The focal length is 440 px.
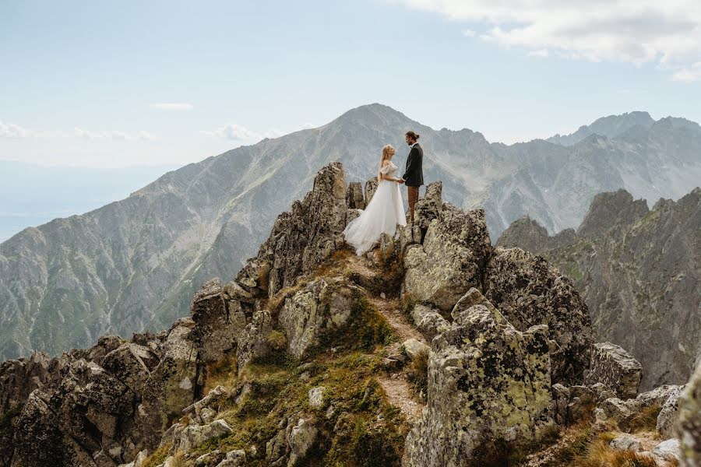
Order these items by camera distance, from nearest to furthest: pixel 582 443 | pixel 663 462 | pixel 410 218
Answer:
pixel 663 462 < pixel 582 443 < pixel 410 218

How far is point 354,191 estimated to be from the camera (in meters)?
40.5

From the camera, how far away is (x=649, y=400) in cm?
1111

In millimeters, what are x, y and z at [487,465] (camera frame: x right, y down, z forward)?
(3009, 5090, 9711)

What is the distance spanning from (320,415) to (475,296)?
288 inches

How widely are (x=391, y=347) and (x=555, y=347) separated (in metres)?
6.59

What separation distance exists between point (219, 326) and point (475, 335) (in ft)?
71.0

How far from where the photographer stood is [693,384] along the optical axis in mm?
4453

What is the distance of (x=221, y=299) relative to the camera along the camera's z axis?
29.9 m

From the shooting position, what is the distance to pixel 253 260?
36094 mm

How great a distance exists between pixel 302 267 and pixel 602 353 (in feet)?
71.6

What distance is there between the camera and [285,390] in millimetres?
17500

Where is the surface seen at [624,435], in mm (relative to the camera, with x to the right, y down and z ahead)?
(5762, 4254, 9336)

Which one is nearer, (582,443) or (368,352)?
(582,443)

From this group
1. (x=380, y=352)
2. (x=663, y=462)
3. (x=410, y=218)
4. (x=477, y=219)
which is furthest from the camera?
(x=410, y=218)

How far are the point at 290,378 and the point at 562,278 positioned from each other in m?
12.6

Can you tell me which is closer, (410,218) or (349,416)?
(349,416)

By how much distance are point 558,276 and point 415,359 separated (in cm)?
836

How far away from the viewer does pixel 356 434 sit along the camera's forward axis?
13.1 meters

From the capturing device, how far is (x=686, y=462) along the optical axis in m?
4.24

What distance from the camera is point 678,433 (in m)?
4.42

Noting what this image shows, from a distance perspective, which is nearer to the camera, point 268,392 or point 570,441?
point 570,441

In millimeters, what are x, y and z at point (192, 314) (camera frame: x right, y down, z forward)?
(-10355, 5293, 29125)
